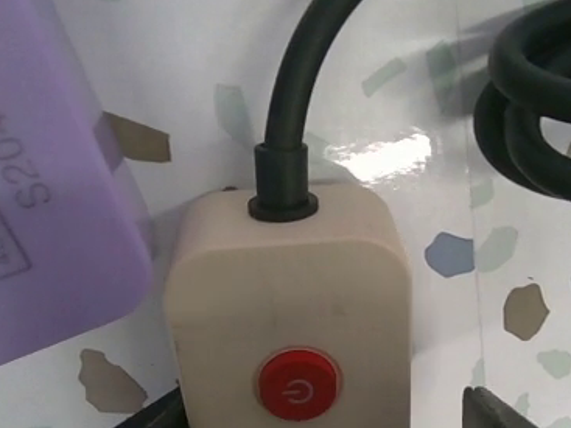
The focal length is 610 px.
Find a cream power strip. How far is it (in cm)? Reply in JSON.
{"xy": [288, 315], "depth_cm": 10.6}
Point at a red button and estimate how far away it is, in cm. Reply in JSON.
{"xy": [299, 380], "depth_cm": 11.0}
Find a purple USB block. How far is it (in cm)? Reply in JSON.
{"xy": [5, 228], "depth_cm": 9.0}
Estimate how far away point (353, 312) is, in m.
0.107
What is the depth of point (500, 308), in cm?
17.1
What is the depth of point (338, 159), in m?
0.136
